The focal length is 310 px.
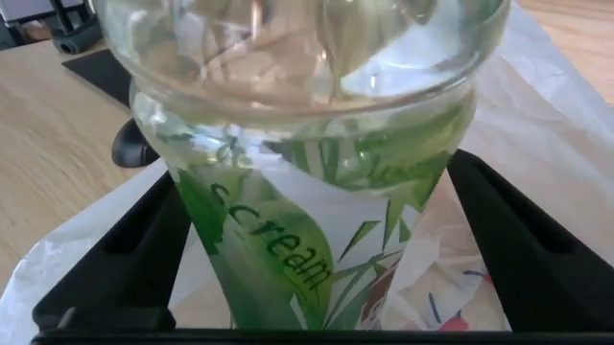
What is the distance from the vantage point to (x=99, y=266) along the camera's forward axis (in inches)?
2.75

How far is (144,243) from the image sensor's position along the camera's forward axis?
0.08m

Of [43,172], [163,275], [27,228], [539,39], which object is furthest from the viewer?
[43,172]

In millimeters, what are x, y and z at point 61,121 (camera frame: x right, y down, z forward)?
(-281, -59, 361)

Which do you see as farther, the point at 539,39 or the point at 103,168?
the point at 103,168

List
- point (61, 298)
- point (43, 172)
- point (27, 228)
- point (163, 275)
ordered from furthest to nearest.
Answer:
1. point (43, 172)
2. point (27, 228)
3. point (163, 275)
4. point (61, 298)

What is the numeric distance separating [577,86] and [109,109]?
430 mm

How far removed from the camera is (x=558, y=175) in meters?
0.14

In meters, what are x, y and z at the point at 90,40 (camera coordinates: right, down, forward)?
(-0.359, -0.220, 0.523)

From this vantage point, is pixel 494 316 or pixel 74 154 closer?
pixel 494 316

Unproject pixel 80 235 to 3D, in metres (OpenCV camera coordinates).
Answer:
(-0.171, 0.048, 0.237)

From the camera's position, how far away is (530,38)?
141 mm

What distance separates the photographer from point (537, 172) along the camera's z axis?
0.490ft

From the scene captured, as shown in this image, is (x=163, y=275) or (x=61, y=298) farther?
(x=163, y=275)

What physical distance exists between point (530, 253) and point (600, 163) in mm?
97

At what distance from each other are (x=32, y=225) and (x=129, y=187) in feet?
0.24

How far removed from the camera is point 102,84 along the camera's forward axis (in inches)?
16.38

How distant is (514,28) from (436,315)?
0.15 m

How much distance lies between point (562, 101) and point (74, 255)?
0.989ft

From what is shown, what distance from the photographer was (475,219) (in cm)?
10.1

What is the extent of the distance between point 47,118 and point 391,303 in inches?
16.60

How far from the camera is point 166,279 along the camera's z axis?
8.4 cm

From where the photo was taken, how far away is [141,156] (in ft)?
0.93
